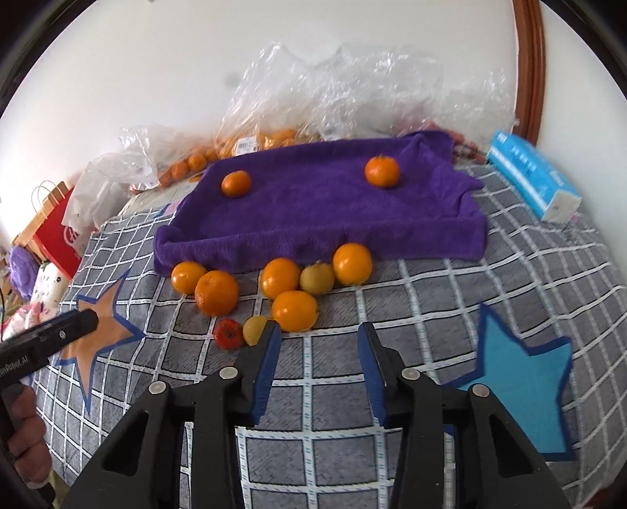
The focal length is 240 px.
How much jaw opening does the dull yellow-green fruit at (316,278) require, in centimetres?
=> 2.8 cm.
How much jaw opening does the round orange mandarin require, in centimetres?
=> 3.4 cm.
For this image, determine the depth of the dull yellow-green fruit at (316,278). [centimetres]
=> 18.8 cm.
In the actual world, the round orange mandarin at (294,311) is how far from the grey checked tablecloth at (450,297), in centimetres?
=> 12.6 cm.
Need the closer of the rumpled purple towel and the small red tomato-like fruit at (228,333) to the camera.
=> The small red tomato-like fruit.
